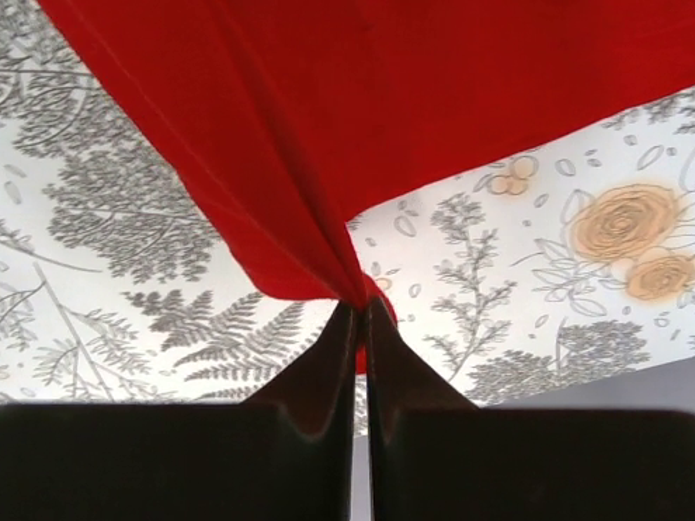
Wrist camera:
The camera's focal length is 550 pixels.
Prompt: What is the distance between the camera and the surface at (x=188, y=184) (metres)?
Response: 0.173 metres

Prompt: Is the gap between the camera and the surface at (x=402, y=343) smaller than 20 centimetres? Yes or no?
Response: Yes

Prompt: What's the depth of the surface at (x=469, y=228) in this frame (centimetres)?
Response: 19.7 centimetres

